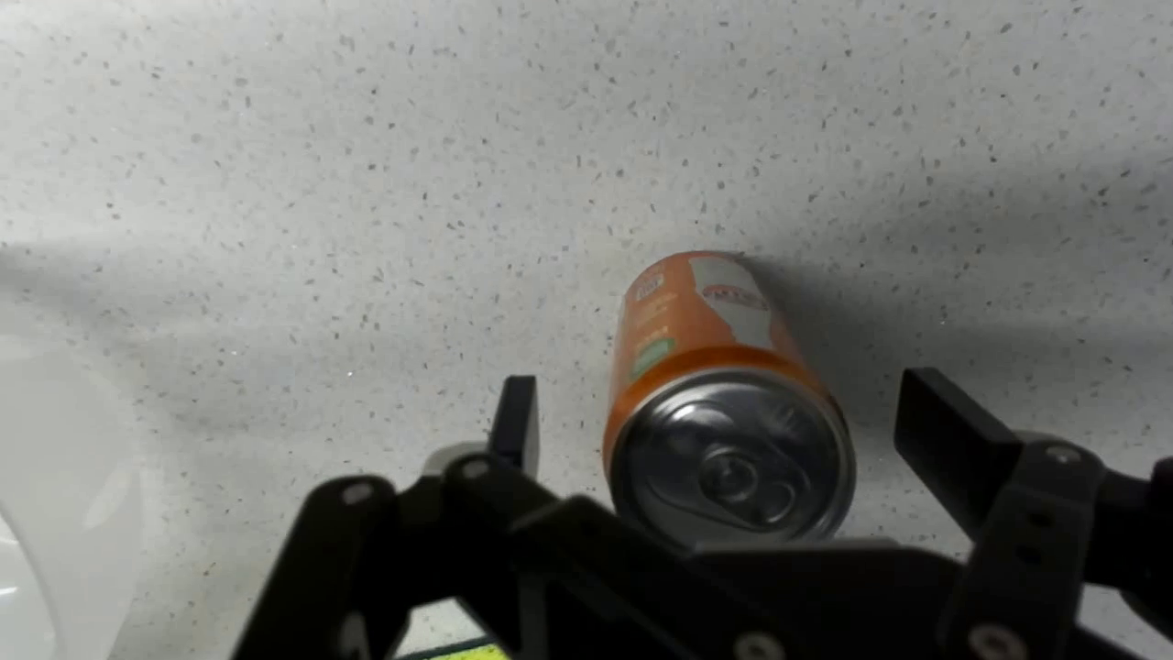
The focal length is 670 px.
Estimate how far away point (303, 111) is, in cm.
23.2
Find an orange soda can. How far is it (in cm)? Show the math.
Pixel: (724, 399)
Opposite edges: (609, 408), (827, 389)
Size in the image = √((827 − 609)² + (408 − 389)²) = 219 px
True size ≈ 4.6 cm
Depth = focal length × true size / size in the image = 670 × 4.6 / 219 = 14.1 cm
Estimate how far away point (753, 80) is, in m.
0.220
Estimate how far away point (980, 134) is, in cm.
22.2
